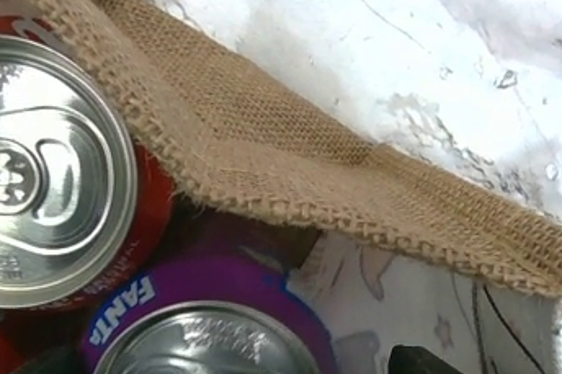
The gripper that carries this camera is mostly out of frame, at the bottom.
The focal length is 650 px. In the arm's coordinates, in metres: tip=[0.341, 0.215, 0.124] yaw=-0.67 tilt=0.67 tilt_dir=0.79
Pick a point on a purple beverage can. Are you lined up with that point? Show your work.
Purple beverage can: at (213, 365)
Spot straight below the gripper: (235, 356)
Error right in the picture ≈ -0.005 m
Error up in the picture ≈ 0.002 m
Picture right, in the arm's axes = (cos(yaw), sin(yaw)) = (cos(-0.67), sin(-0.67)) = (0.784, -0.621)
Picture up, in the arm's axes = (-sin(yaw), cos(yaw)) = (0.621, 0.784)
Move = error right · picture right + error up · picture up = -0.005 · (0.784, -0.621) + 0.002 · (0.621, 0.784) = (-0.003, 0.005) m
New position = tip + move = (0.341, 0.215) + (-0.003, 0.005) = (0.338, 0.220) m
Length of the move = √((-0.003)² + 0.005²) = 0.006 m
Lined up (within 0.02 m)? 0.006 < 0.02, so yes
